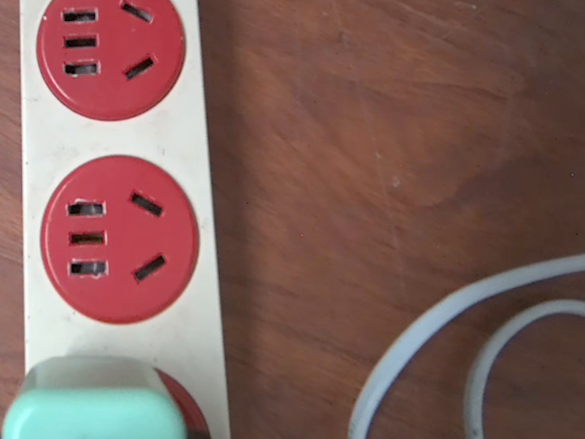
I'd like to know the distance between the point at column 355, row 252 and the point at column 307, row 92. (Unit: cm) Digits only.
Answer:
4.4
Which is the more faraway one, the point at column 248, row 81 or the point at column 565, row 205?
Answer:
point at column 565, row 205
Checking: how far is the point at column 355, row 252 from my camera right now? (Unit: cm) Digits only.
Answer:
16.9
Find the distance between the point at column 190, row 7 and the camera. (Unit: cm) Digits only.
Answer:
12.6
Tell me if the point at column 182, row 143 is beyond 9.1 centimetres from the camera. Reply YES or NO.
Answer:
YES
Find out if the point at column 164, row 84 is farther than 19 centimetres from the camera
Reply YES or NO.
Answer:
NO
